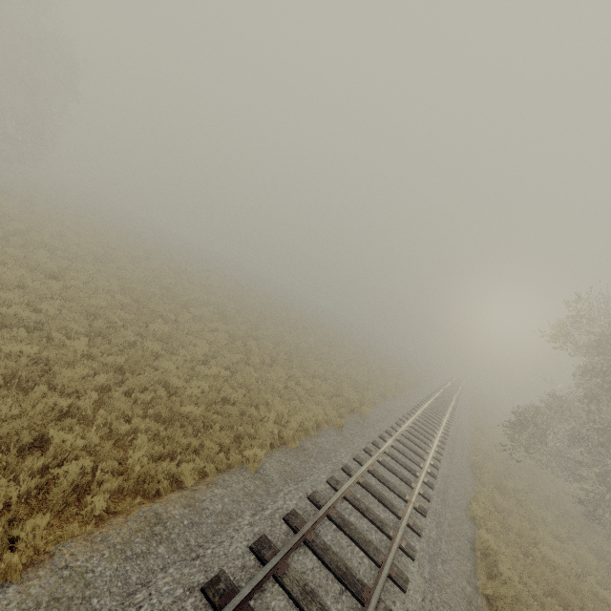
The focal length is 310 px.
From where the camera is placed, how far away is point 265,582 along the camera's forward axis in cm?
480

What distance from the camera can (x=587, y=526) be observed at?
15938 mm

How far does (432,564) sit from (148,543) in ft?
21.2

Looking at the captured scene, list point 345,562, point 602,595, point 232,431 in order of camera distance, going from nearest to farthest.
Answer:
point 345,562 → point 232,431 → point 602,595

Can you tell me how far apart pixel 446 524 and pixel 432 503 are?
62 cm

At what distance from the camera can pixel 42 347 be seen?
7898 millimetres

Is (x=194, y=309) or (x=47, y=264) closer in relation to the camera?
(x=47, y=264)

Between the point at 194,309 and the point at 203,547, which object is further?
the point at 194,309

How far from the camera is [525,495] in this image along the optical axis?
52.6 feet

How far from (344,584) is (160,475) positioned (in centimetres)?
390

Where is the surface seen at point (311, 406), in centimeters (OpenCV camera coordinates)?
(26, 415, 1260)

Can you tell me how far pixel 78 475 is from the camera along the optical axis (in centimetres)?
534

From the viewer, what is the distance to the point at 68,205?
105 ft

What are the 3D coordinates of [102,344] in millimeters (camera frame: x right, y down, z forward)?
(-6511, 1241, 9805)

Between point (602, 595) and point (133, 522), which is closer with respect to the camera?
point (133, 522)

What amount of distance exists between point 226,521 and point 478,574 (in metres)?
7.21

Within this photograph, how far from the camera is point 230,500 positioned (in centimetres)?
616

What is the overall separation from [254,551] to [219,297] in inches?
849

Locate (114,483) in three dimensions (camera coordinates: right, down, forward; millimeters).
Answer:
(-3436, 3196, 5484)

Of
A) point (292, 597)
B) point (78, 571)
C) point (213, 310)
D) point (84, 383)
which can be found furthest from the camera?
point (213, 310)

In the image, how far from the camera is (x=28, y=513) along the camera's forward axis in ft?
15.6
